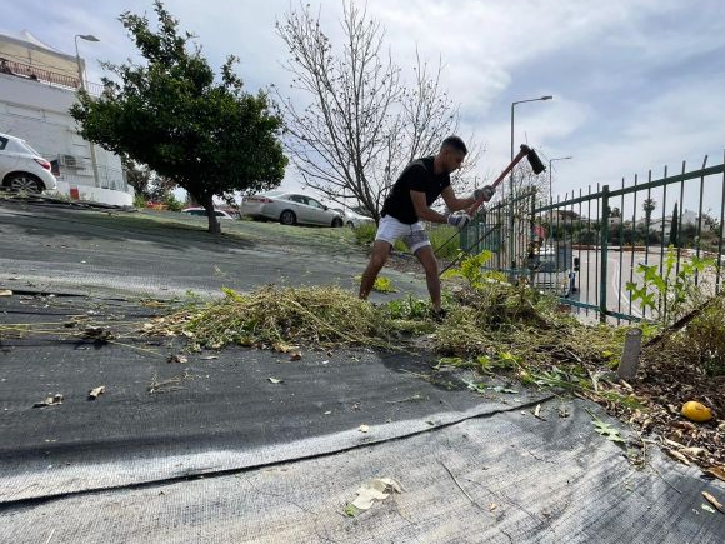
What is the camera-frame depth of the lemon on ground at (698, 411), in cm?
220.1
